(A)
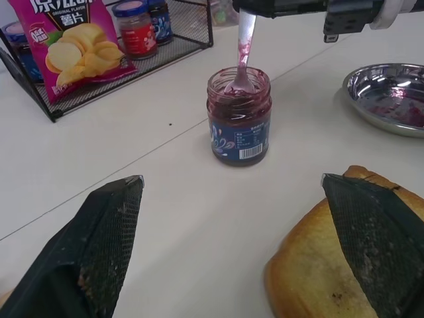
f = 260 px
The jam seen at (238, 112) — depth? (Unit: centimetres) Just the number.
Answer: 21.5
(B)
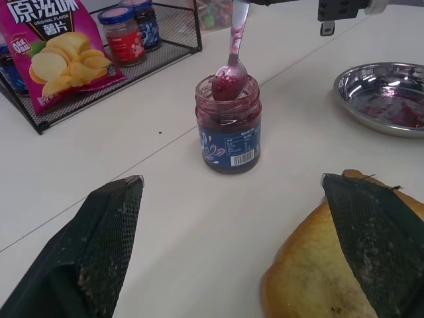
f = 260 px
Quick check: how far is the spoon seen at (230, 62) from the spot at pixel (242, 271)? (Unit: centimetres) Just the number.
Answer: 15.7
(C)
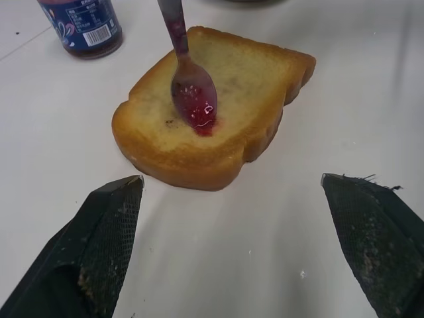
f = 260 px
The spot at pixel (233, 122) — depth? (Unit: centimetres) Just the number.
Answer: 16.9
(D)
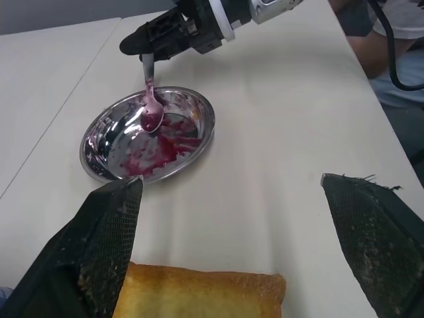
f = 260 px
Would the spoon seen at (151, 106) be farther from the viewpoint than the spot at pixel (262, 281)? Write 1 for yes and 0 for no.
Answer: 1
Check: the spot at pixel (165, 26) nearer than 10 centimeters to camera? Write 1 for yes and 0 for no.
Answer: 0
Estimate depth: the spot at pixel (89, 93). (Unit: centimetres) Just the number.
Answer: 37.5
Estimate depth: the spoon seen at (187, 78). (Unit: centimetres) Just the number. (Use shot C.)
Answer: 15.5
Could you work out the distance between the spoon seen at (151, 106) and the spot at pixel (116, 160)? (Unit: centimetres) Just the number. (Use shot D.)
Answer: 7.1
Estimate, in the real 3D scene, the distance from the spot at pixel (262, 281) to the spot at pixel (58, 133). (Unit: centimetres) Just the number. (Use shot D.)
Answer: 29.7
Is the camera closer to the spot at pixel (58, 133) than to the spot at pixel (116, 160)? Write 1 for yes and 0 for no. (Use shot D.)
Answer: 0
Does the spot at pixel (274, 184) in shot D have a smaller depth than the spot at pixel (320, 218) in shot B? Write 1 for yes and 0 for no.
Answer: 0
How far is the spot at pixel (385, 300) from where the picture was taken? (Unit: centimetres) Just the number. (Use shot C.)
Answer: 6.6
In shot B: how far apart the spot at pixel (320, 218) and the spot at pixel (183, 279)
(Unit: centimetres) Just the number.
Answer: 10.6
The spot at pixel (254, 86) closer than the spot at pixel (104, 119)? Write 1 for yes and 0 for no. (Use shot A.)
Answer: 1
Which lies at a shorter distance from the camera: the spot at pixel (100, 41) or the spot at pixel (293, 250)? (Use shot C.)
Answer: spot at pixel (293, 250)
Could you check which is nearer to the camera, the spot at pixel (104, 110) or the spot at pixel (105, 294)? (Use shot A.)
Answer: spot at pixel (105, 294)
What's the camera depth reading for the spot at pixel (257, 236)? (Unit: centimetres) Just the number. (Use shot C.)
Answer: 14.7
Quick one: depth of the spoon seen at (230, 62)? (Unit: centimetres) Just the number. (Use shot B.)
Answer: 20.6
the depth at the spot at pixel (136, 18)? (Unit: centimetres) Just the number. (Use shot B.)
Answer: 44.8
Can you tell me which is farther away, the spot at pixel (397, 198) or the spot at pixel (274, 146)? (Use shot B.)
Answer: spot at pixel (274, 146)
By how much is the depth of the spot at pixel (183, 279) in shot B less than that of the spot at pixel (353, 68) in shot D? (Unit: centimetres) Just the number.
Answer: 11.8
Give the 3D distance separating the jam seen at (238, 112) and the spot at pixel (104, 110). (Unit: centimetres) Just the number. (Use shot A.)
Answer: 22.3
